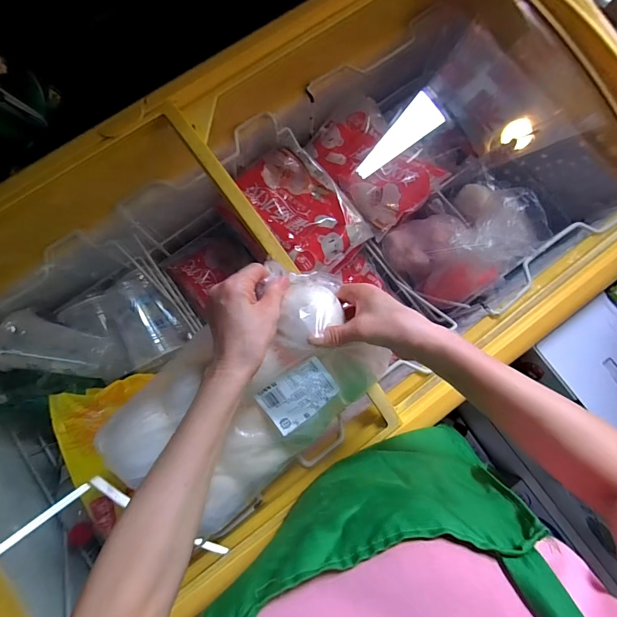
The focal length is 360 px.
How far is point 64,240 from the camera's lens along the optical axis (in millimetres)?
549

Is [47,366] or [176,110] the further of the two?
[47,366]

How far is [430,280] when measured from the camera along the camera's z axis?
63.6 cm

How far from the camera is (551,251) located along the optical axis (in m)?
0.669

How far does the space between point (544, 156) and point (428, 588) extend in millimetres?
851

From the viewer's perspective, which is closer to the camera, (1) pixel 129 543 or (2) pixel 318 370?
(1) pixel 129 543

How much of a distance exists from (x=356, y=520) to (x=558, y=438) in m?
0.195

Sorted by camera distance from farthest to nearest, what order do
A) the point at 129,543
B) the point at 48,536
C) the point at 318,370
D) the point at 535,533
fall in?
1. the point at 48,536
2. the point at 318,370
3. the point at 129,543
4. the point at 535,533

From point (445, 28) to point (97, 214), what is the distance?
76.7cm

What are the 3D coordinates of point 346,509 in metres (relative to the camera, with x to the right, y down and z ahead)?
(0.027, 0.144, 0.257)

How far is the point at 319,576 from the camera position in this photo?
0.207 metres

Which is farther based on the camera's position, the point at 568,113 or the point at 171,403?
the point at 568,113

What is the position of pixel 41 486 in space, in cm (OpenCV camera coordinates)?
(-45.1, 30.2, 60.8)

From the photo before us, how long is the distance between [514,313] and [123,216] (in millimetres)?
624

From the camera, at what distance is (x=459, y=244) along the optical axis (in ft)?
1.841

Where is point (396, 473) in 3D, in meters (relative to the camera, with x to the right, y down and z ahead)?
(0.079, 0.149, 0.324)

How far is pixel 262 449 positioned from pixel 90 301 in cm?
44.6

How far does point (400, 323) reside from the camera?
1.102 feet

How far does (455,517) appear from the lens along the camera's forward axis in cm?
22.5

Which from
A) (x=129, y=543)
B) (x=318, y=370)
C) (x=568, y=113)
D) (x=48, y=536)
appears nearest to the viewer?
(x=129, y=543)

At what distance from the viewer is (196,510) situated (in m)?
0.307

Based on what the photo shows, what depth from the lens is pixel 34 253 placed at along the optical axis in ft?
1.962

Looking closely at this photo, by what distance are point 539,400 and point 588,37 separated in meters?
0.558
